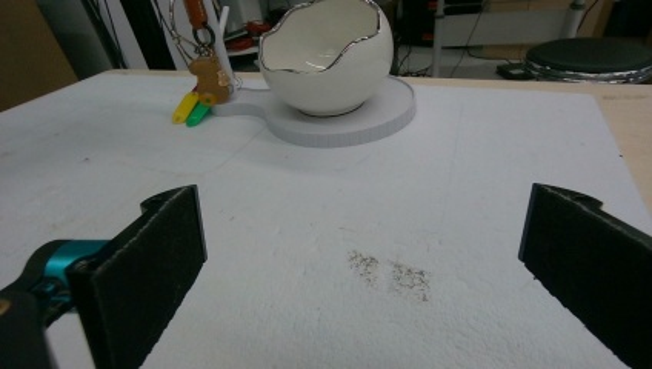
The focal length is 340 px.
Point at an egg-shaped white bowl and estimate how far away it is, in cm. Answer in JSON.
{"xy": [326, 48], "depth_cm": 37.9}
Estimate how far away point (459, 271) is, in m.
0.193
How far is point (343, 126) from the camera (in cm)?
32.4
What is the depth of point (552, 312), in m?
0.167
